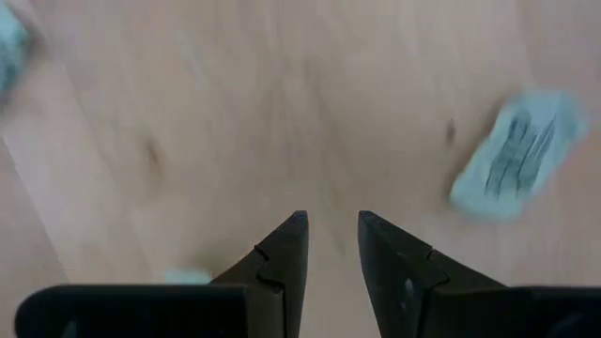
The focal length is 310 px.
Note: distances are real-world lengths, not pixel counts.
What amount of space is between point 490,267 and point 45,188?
0.242 meters

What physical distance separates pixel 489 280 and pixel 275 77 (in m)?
0.117

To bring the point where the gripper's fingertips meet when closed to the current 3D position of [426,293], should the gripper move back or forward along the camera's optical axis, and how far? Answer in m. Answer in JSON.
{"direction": "back", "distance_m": 0.050}

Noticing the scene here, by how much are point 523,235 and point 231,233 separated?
0.142 metres

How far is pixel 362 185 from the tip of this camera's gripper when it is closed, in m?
0.044

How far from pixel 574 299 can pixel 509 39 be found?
127 millimetres

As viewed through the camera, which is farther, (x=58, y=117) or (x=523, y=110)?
(x=58, y=117)

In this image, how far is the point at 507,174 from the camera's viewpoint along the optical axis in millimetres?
133

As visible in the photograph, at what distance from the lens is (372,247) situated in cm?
8.9

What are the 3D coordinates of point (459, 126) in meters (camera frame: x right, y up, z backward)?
(0.070, 0.021, -0.135)

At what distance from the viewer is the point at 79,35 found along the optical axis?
15.3 centimetres

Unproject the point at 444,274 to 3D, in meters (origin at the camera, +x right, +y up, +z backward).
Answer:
(0.029, -0.021, -0.062)

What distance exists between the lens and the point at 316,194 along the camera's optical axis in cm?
15.1

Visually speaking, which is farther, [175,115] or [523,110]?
[175,115]

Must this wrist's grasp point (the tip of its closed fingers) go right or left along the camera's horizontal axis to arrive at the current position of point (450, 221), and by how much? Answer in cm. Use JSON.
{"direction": "right", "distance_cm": 5.9}

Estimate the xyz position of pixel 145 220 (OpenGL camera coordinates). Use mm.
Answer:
(-88, -26, -168)

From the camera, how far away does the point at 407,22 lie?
130mm

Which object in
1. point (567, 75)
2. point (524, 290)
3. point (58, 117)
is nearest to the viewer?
point (524, 290)

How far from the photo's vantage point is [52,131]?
0.165 m

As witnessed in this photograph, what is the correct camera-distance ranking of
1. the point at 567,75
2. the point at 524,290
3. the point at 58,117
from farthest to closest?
the point at 58,117 > the point at 567,75 > the point at 524,290

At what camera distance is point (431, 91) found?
13.4cm

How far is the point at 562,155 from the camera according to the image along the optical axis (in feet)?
0.425

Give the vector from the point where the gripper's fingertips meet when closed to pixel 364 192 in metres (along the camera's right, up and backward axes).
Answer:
(0.019, 0.009, -0.038)

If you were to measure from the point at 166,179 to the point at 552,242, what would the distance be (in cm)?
19.1

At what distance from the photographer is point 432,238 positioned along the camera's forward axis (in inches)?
5.79

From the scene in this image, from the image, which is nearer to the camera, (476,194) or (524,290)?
(524,290)

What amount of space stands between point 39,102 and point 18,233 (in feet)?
0.270
